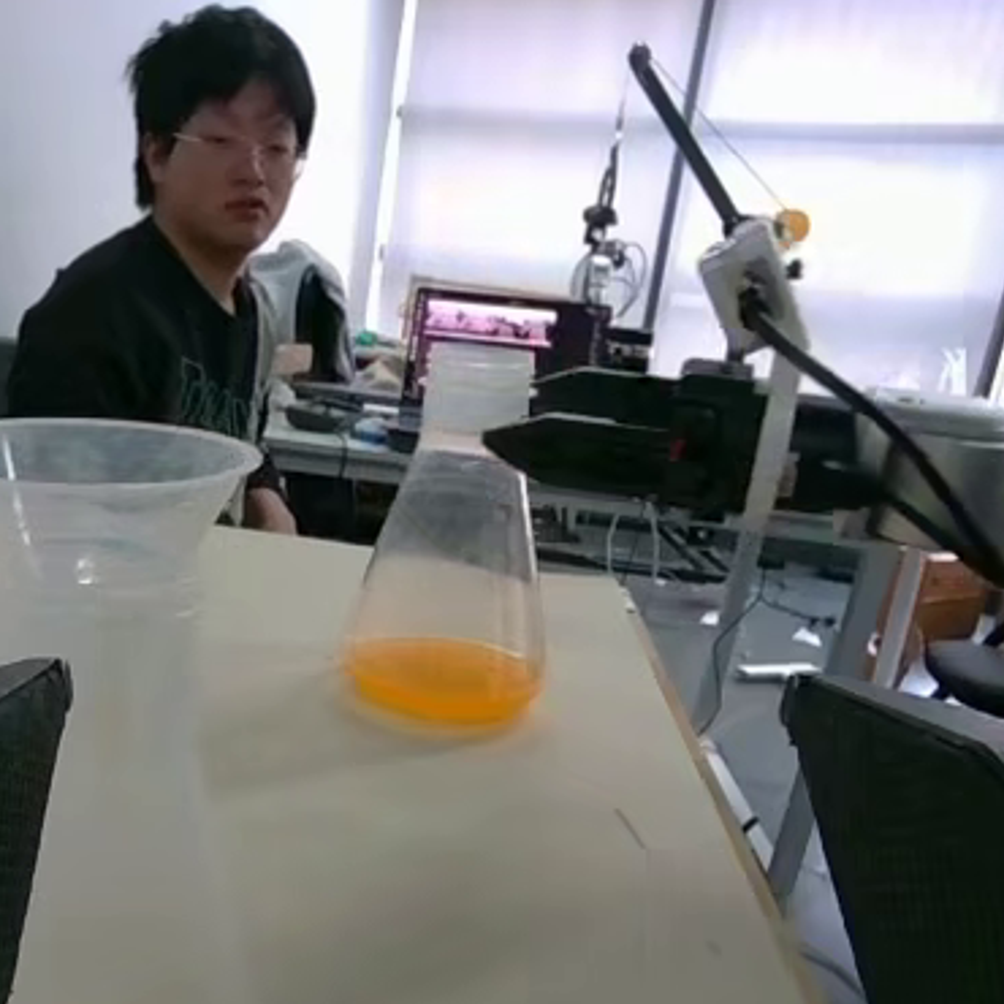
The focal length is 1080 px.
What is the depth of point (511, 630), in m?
0.433
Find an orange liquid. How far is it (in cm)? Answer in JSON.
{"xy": [430, 679], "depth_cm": 43.5}
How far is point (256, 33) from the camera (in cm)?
91.5
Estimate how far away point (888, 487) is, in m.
0.371
